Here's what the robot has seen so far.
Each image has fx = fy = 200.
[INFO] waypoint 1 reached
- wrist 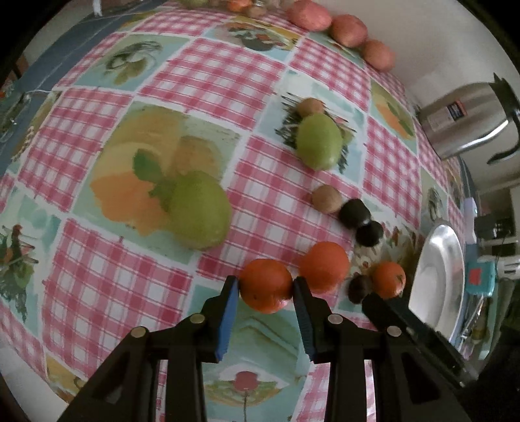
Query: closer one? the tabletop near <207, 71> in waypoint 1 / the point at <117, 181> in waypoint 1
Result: The point at <117, 181> in waypoint 1.
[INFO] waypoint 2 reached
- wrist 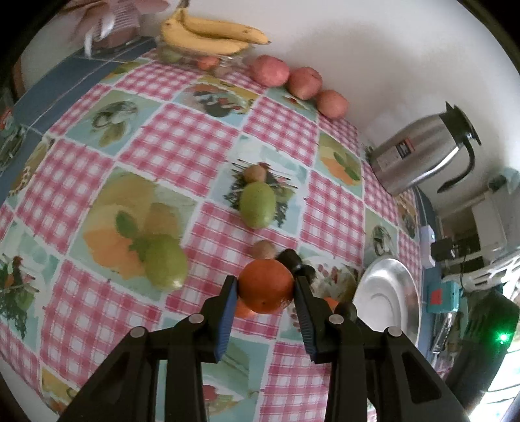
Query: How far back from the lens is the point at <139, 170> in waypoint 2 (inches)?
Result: About 7.4 inches.
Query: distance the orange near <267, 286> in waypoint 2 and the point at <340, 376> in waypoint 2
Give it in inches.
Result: About 2.7 inches.
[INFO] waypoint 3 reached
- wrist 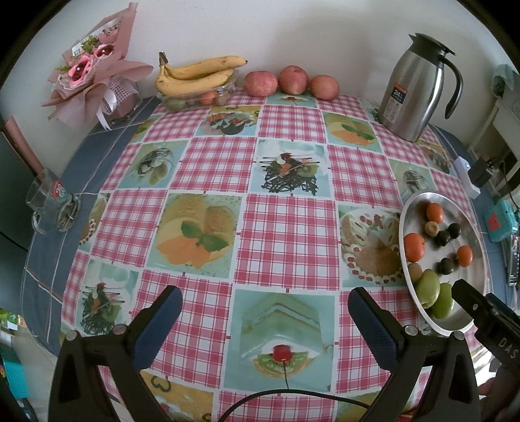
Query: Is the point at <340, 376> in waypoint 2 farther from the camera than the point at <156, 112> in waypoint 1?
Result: No.
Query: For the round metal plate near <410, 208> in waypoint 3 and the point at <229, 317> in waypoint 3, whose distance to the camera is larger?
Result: The round metal plate near <410, 208> in waypoint 3.
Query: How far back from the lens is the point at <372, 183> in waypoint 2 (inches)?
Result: About 14.4 inches.
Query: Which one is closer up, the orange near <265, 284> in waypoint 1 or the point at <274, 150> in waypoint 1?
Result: The orange near <265, 284> in waypoint 1.
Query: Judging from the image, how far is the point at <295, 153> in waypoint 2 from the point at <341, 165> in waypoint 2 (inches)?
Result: About 4.1 inches.
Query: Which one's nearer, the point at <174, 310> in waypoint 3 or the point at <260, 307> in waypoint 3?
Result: The point at <174, 310> in waypoint 3.
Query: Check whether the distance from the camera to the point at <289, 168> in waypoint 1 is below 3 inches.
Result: No.
